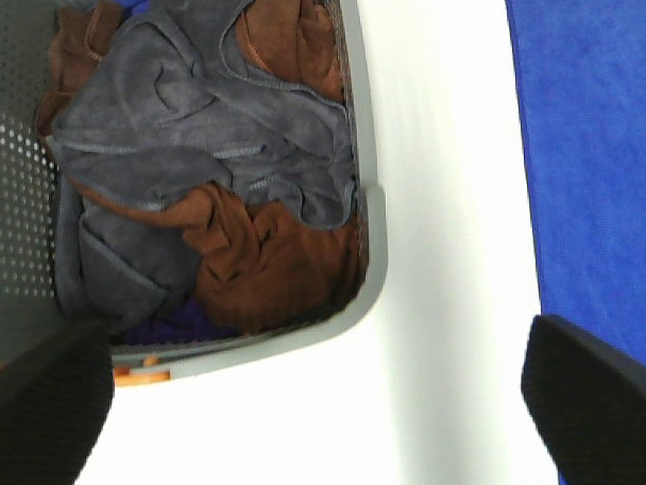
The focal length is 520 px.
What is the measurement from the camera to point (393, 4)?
0.49 meters

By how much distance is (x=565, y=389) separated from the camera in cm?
10.7

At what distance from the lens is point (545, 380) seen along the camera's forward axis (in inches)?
4.51

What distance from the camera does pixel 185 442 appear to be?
1.463 ft

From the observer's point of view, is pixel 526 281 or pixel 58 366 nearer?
pixel 58 366

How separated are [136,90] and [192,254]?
0.458 ft

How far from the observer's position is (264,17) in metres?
0.44

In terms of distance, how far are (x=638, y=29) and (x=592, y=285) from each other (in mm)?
240

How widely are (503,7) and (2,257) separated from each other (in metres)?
0.47

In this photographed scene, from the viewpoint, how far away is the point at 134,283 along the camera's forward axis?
1.291ft

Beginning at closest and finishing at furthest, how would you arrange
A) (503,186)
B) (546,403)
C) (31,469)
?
1. (31,469)
2. (546,403)
3. (503,186)

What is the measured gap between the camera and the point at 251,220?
17.17 inches

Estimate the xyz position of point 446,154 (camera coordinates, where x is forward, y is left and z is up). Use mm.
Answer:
(469, -111, 79)

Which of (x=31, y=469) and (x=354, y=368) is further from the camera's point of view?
(x=354, y=368)

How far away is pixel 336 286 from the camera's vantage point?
1.354ft

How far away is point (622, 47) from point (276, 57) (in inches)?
12.34

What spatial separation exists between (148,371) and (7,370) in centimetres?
18.6

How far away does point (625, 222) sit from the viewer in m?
0.45

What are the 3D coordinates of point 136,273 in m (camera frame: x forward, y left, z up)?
(0.395, 0.140, -0.023)

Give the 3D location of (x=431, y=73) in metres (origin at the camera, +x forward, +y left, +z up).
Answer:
(0.480, -0.101, 0.156)

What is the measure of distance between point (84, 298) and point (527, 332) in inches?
14.01

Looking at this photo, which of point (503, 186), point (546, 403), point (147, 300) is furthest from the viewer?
point (503, 186)
